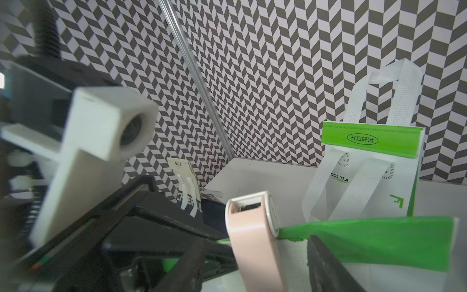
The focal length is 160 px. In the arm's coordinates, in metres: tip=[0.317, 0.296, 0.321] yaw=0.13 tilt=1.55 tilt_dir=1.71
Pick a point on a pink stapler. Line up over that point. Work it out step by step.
Pink stapler: pixel (253, 234)
Where the gripper would land: (247, 245)
Offset right in the picture: about 0.006 m
Offset up in the picture: about -0.001 m
Picture right, in the arm's axes = (cos(yaw), sin(yaw)) = (cos(0.13), sin(0.13)) = (0.992, 0.130)
Picture up, in the arm's axes = (-sin(yaw), cos(yaw)) = (-0.130, 0.992)
Move = offset right * picture right + offset up * picture up = 0.006 * (0.992, 0.130) + (-0.001) * (-0.130, 0.992) = (0.006, 0.000) m
Target = tip + move = (0.317, 0.296) + (0.006, 0.000) = (0.323, 0.296) m
Distance to move = sqrt(0.006^2 + 0.000^2) = 0.006 m
Lined up before moving (within 0.02 m)? 0.006 < 0.02, so yes
